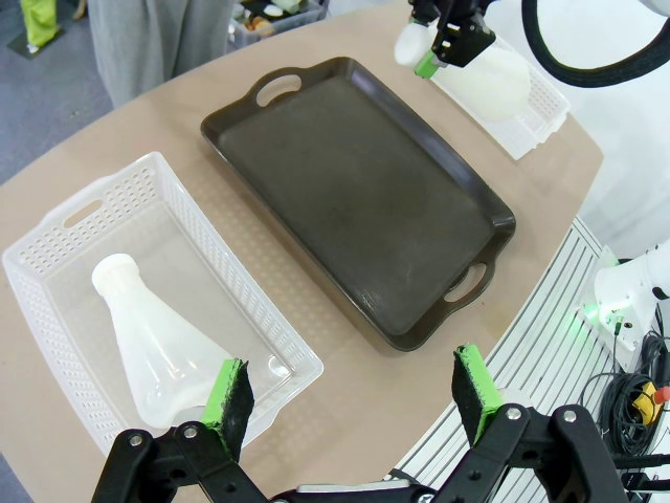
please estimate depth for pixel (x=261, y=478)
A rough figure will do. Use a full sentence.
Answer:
The depth of pixel (x=261, y=478) is 348 mm.
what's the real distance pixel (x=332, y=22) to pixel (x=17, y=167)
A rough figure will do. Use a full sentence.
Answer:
Pixel (x=332, y=22) and pixel (x=17, y=167) sit about 1581 mm from each other.
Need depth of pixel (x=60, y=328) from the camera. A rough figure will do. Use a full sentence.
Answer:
The depth of pixel (x=60, y=328) is 336 mm.
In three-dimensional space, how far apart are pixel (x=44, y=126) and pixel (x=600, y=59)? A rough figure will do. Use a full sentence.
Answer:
The vector from pixel (x=44, y=126) to pixel (x=600, y=59) has a length of 2392 mm.
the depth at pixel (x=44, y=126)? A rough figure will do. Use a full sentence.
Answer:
Pixel (x=44, y=126) has a depth from the camera of 1378 mm.
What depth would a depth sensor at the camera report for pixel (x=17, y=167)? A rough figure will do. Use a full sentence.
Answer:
The picture puts pixel (x=17, y=167) at a depth of 1264 mm.
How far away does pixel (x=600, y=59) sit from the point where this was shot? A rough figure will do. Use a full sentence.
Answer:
The z-distance from the camera to pixel (x=600, y=59) is 986 mm.
